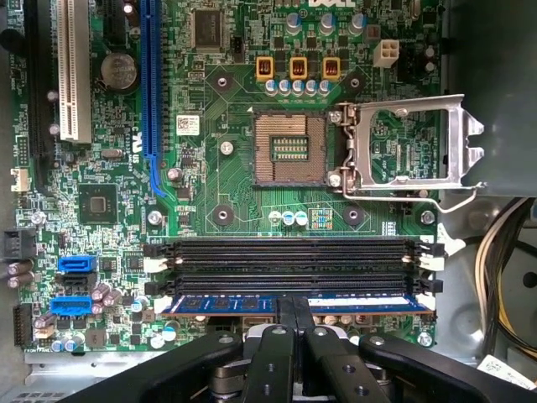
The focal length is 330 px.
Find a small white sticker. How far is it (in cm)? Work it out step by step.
Position in the image: (189, 125)
Edges: (176, 125), (199, 125)
Span in pixels = 199 − 176 = 23 px
Real span ≈ 1.3 cm
Depth = focal length × real span / span in pixels = 330 × 1.3 / 23 = 18.7 cm
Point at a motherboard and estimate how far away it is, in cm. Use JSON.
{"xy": [227, 180], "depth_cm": 19.0}
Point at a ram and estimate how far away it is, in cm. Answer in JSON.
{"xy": [360, 302], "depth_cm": 17.7}
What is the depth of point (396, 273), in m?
0.189
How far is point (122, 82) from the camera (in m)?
0.182
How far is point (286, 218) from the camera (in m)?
0.190
